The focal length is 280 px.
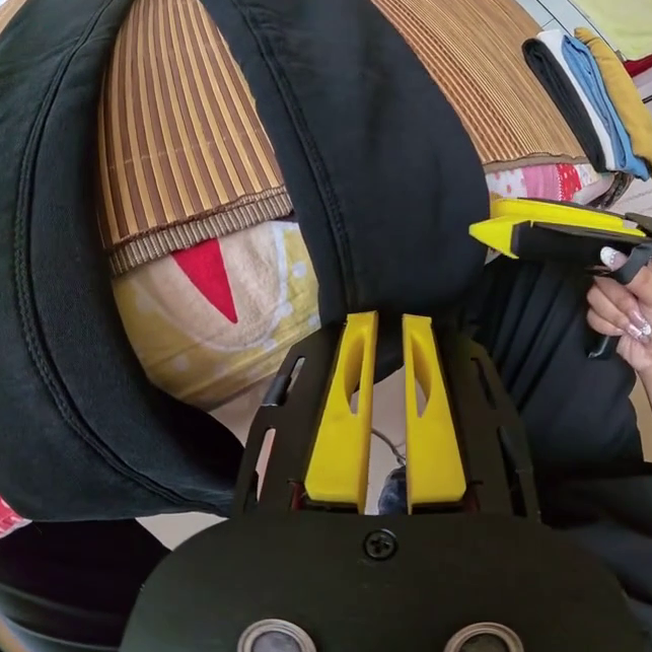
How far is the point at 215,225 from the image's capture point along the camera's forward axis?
14.0 centimetres

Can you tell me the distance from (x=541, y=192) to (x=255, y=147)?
314mm

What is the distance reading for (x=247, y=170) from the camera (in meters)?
0.148

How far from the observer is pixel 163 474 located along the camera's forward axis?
0.441 ft

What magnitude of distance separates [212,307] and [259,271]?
31mm

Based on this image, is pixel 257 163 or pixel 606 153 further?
pixel 606 153

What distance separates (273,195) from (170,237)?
0.059m

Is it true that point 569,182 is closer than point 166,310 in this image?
No

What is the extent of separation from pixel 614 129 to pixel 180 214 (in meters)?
0.728

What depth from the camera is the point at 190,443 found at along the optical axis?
139 millimetres

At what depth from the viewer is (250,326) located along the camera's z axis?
160 millimetres

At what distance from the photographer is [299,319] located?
17.5 centimetres

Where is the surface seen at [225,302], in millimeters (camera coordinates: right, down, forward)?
(-54, -12, 150)

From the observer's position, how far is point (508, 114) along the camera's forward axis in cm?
24.3

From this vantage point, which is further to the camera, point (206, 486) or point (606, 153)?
point (606, 153)

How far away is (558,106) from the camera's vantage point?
0.359 m

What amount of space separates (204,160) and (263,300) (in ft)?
0.284

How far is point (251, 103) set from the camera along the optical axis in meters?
0.152

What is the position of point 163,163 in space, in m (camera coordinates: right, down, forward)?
(-0.094, -0.086, 0.133)

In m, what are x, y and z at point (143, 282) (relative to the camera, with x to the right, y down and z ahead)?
(-0.091, -0.021, 0.128)

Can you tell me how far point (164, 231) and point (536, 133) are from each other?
1.440 feet
